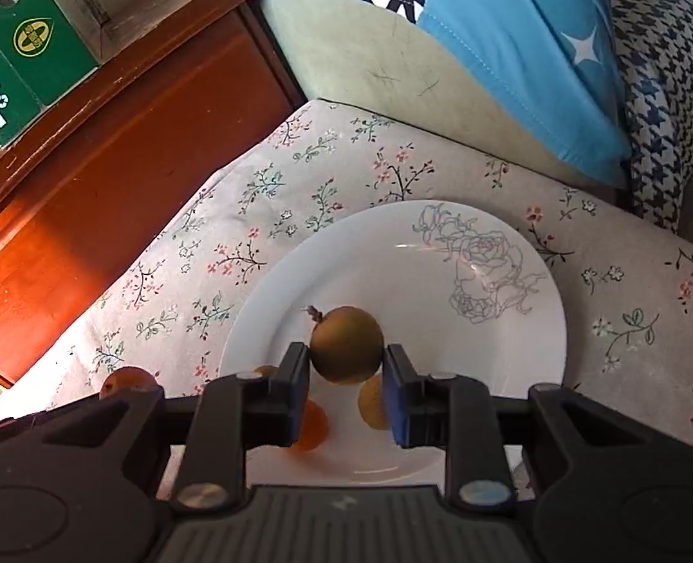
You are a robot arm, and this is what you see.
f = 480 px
pixel [42, 116] camera distance: 316 millimetres
d(pixel [127, 62], pixel [676, 346]): 430 millimetres
closer one (pixel [542, 2], pixel [498, 201]): Pixel [542, 2]
lens-to-pixel [676, 346] distance: 194 millimetres
